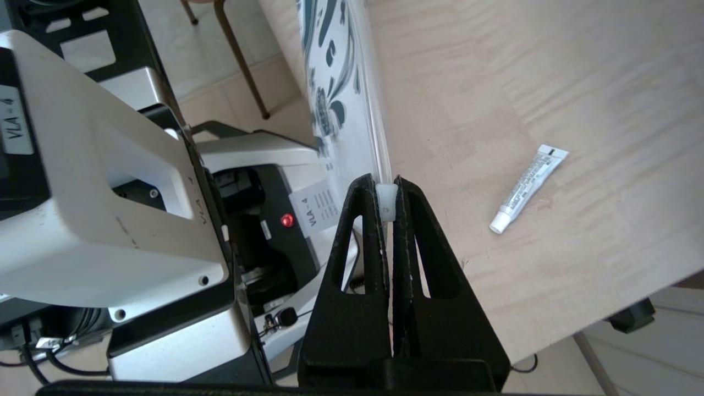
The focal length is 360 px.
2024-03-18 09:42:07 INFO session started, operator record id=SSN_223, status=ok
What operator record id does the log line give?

The operator record id is SSN_223.

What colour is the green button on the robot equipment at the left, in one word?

Red

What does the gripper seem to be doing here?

Handling a clear patterned bag

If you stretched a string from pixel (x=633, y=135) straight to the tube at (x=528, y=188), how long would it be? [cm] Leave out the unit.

9.5

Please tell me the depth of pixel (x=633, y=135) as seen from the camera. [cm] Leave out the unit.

25.5

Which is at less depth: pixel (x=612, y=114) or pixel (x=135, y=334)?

pixel (x=612, y=114)

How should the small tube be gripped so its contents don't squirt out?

Gently, without squeezing hard

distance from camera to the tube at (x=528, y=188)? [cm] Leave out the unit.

24.0

